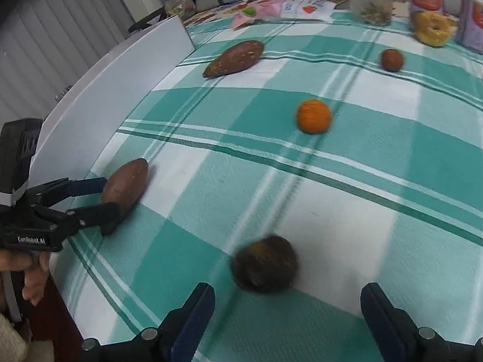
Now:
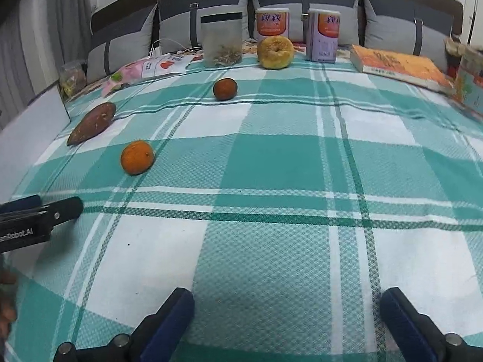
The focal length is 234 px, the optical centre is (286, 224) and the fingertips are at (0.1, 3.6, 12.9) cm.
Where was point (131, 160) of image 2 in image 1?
[312, 120]
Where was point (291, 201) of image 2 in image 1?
[460, 214]
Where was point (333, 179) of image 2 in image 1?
out of view
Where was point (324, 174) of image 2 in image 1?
out of view
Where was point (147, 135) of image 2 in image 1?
[313, 89]
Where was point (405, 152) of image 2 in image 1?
out of view
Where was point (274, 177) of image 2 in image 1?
[450, 184]
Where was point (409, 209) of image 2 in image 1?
out of view
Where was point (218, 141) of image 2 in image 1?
[396, 123]
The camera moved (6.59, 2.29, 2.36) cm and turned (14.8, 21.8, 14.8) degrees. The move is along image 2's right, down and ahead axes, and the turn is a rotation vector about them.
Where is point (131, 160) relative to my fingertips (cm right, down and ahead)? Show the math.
Same point in image 1: (312, 120)
Lens distortion: too large to triangulate
Estimated depth ≈ 16.1 cm
Right of the camera ≈ -13.1 cm
Down from the camera ≈ -5.5 cm
Offset = (right, down, depth) - fingertips = (-13.1, -5.5, 16.1) - (0.1, 3.6, 12.9) = (-13.2, -9.1, 3.2) cm
Between the fingers? no
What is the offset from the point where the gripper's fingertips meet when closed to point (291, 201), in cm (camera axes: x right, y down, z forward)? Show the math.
Same point in image 1: (460, 214)
Lens distortion: too large to triangulate
Estimated depth ≈ 15.3 cm
Right of the camera = (x - centre x) · depth / focal length = (291 - 286) · 15.3 / 234 = 0.3 cm
Down from the camera = (y - centre y) · depth / focal length = (201 - 224) · 15.3 / 234 = -1.5 cm
Offset = (right, down, depth) - fingertips = (0.3, -1.5, 15.3) - (0.1, 3.6, 12.9) = (0.2, -5.1, 2.4) cm
Between the fingers? no
